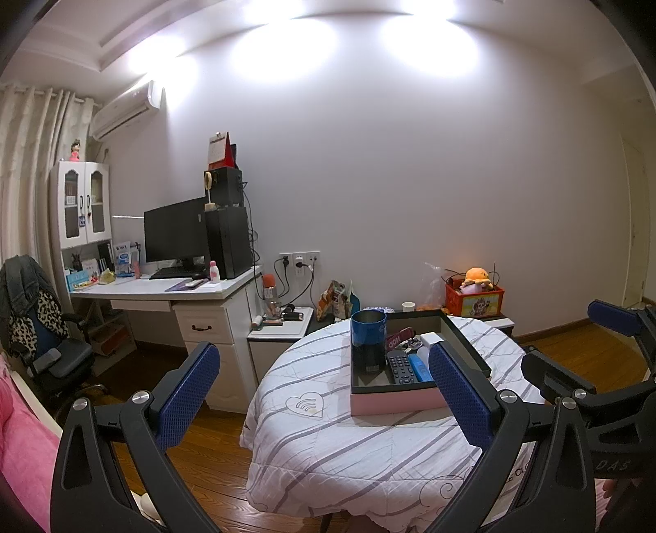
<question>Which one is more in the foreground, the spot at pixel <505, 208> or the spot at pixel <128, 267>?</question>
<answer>Between the spot at pixel <505, 208> and the spot at pixel <128, 267>, the lens is nearest to the spot at pixel <505, 208>.</answer>
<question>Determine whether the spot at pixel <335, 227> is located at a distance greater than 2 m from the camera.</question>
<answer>no</answer>
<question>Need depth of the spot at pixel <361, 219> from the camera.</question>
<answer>Relative to the camera, the spot at pixel <361, 219> sits at a depth of 1.42 m.</answer>
